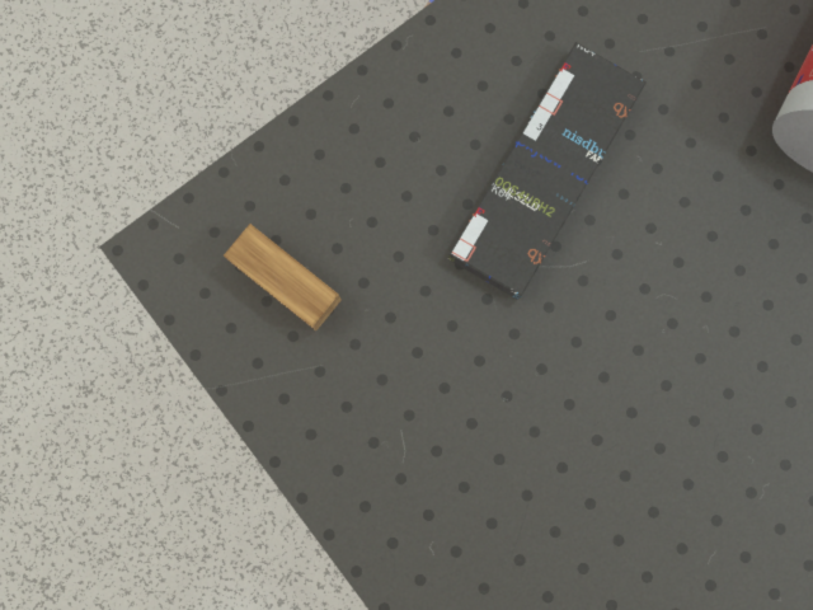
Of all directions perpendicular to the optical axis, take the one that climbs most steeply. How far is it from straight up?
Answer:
84 deg.
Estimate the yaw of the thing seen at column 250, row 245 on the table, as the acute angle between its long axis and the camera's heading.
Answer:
56 deg.
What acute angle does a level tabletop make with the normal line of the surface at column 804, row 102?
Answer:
25 deg.
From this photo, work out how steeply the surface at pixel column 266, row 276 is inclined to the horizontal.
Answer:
1 deg.
